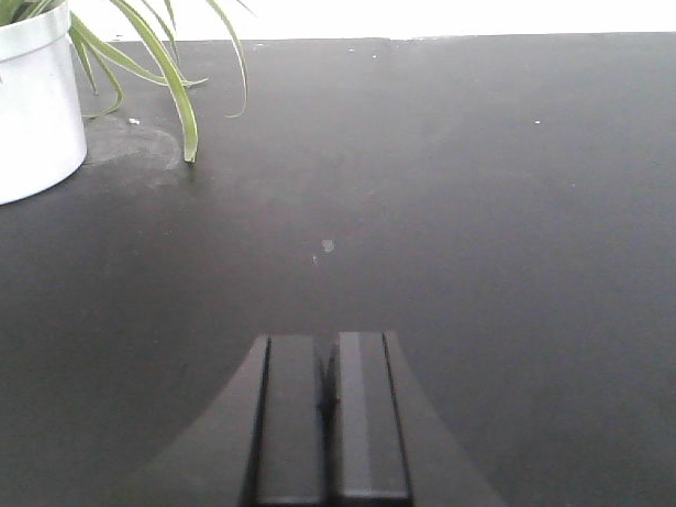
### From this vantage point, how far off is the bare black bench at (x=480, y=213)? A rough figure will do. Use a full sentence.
The distance between the lens and the bare black bench at (x=480, y=213) is 0.40 m.

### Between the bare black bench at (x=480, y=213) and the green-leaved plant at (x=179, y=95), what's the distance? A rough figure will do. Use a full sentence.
distance from the bare black bench at (x=480, y=213) to the green-leaved plant at (x=179, y=95) is roughly 0.28 m

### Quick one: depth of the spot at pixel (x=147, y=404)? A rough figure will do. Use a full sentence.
From where the picture was taken, the spot at pixel (x=147, y=404) is about 0.27 m away.

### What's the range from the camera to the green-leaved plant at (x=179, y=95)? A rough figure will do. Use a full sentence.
In camera coordinates, the green-leaved plant at (x=179, y=95) has a depth of 0.48 m.

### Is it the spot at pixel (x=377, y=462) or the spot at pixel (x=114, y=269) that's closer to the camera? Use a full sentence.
Checking the spot at pixel (x=377, y=462) against the spot at pixel (x=114, y=269), the one with less depth is the spot at pixel (x=377, y=462).

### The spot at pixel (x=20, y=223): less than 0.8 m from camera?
Yes

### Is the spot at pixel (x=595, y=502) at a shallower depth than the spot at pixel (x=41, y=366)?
Yes

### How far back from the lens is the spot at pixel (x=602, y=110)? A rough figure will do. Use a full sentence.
Measured from the camera, the spot at pixel (x=602, y=110) is 0.54 m away.

